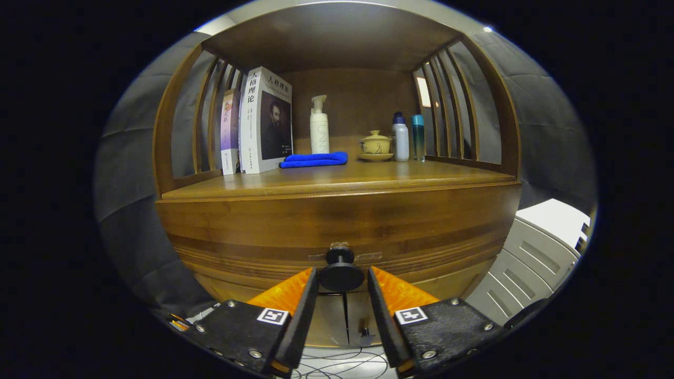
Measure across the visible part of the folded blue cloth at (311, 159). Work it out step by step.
Physical size ≈ 14.1 cm
Edge pixels: (281, 162), (347, 157)
Size in pixels = √((347 - 281)² + (162 - 157)²) = 66 px
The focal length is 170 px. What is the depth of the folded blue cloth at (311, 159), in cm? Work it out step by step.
Distance = focal length · physical size / size in pixels = 170 · 14.1 / 66 = 36.3 cm
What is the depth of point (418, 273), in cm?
17.3
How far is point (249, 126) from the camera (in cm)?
26.3
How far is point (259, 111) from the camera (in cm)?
26.3
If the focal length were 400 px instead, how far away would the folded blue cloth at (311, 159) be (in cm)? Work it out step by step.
Distance = focal length · physical size / size in pixels = 400 · 14.1 / 66 = 85.5 cm
